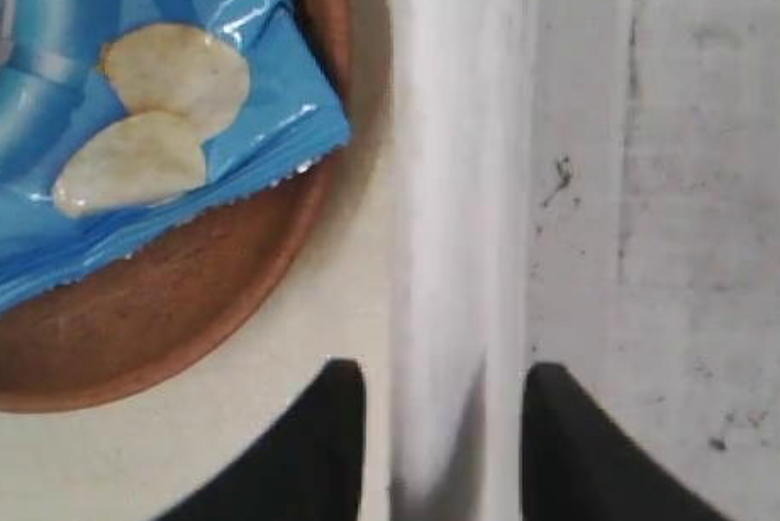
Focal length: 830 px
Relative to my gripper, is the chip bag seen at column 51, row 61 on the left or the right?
Pretty sure it's left.
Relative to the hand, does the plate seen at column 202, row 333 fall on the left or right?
Left, that's it.
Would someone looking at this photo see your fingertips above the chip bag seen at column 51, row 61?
No.
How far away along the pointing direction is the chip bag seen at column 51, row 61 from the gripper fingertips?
Approximately 0.04 meters.
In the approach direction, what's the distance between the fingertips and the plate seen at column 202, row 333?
Looks like 0.05 meters.
